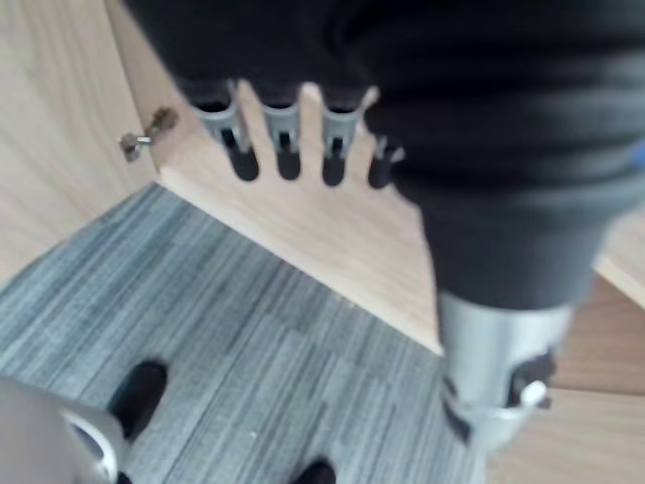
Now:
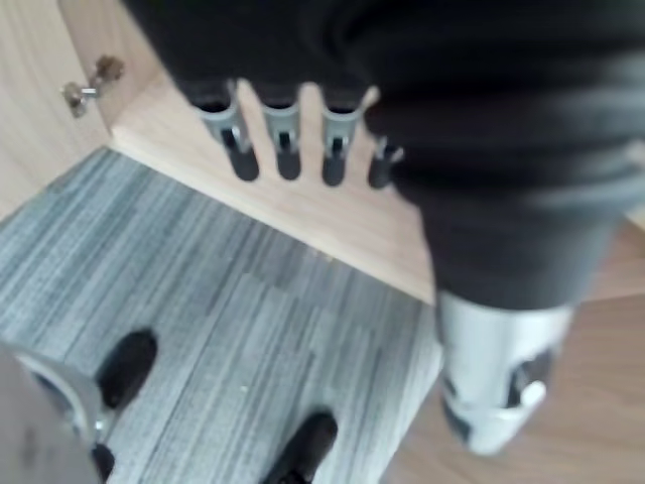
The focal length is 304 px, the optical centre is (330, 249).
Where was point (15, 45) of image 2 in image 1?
[80, 107]
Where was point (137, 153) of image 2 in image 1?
[180, 190]
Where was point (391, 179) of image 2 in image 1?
on the gripper
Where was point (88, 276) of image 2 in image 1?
[120, 306]
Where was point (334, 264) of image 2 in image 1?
[355, 311]
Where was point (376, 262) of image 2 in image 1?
[399, 315]
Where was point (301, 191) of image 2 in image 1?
[331, 237]
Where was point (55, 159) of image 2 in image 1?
[106, 197]
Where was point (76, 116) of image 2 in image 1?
[129, 161]
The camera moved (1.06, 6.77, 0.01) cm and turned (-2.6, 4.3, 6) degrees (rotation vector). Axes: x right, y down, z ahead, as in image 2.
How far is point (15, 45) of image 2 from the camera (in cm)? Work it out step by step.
In image 1: (80, 107)
Lens distortion: too large to triangulate
Estimated depth: about 29.1 cm
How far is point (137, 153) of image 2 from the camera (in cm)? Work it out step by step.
In image 1: (180, 190)
Lens distortion: small
Without the rotation = (180, 190) rotated by (2.6, -4.3, -6) degrees = (143, 191)
Disparity in y = 191 - 153 = 38 px
Pixels from centre = 191 - 249 = -58 px
Depth = (focal length * move down - pixels from centre * move ahead) / disparity = (304 * 6.77 - (-58) * 0.01) / 38 = (2058.08 - (-0.58)) / 38 = 2058.66 / 38 = 54.2 cm
